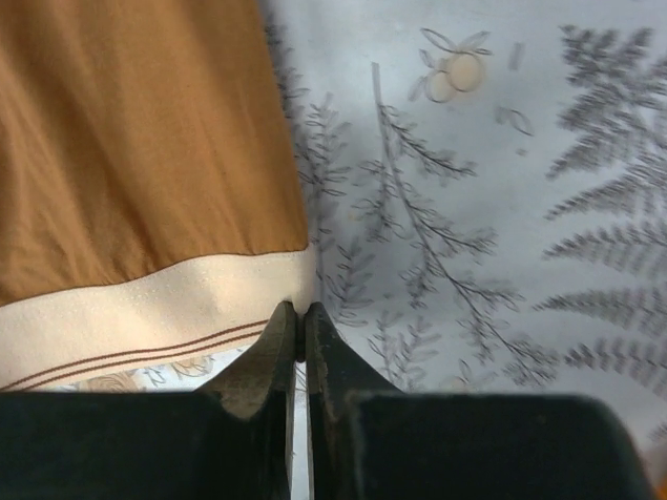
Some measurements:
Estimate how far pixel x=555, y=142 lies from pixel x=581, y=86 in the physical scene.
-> 1.6 cm
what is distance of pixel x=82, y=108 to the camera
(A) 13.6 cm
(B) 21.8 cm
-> A
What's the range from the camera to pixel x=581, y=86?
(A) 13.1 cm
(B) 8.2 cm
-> A
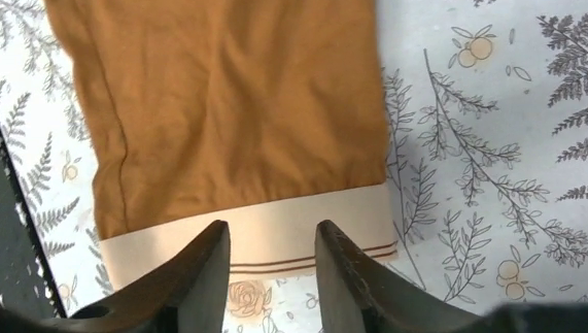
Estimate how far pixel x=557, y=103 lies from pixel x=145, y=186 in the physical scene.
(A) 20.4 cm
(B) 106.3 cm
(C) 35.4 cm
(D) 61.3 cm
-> A
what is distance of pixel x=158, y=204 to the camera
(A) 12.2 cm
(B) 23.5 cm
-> B
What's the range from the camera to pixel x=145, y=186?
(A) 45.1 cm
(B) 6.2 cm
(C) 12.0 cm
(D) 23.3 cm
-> D
